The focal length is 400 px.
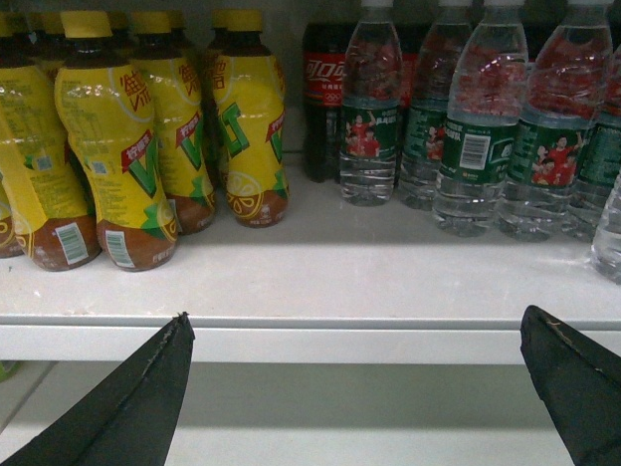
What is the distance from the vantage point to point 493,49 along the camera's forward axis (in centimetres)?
33.7

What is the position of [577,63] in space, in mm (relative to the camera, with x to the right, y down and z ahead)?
(219, -140, 325)

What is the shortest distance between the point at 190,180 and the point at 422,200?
0.255 m

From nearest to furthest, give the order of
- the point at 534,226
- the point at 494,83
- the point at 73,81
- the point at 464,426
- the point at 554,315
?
the point at 73,81 < the point at 554,315 < the point at 494,83 < the point at 534,226 < the point at 464,426

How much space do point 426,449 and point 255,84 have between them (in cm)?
44.9

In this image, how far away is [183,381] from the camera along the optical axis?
95 mm

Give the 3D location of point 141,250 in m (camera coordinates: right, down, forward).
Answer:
(-0.146, 0.015, 0.348)

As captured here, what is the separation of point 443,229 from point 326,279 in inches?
5.93

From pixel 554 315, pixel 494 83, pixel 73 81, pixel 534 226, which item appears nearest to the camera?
pixel 73 81

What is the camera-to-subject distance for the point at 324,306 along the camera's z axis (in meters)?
0.323

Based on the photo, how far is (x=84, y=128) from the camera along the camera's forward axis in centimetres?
29.4

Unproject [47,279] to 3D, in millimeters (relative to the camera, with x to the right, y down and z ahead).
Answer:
(-233, 41, 356)

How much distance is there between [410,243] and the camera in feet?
1.331

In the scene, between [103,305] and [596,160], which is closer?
[103,305]

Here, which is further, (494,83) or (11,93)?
(494,83)

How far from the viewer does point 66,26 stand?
27.9 centimetres

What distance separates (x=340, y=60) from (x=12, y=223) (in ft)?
1.201

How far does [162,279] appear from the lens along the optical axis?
0.355 meters

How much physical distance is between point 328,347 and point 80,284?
0.728 ft

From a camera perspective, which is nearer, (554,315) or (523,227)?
(554,315)

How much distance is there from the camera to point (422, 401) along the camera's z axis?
0.524m

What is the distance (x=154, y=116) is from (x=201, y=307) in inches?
6.69

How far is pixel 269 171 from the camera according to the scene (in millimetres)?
404
